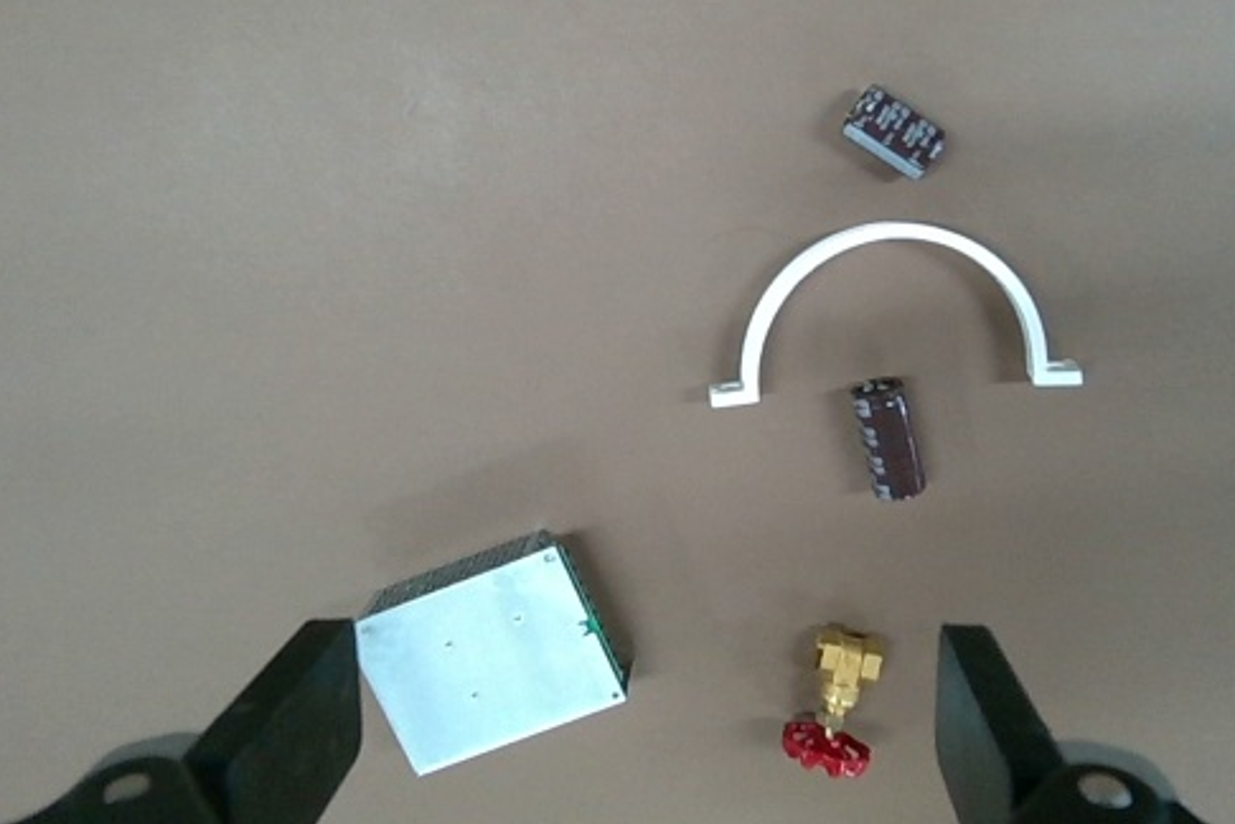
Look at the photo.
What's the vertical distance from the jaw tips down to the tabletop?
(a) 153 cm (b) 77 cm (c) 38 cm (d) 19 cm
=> c
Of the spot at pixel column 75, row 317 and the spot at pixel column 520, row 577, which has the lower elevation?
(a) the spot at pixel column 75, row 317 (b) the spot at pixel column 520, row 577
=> a
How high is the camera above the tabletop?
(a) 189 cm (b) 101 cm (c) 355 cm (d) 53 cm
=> d
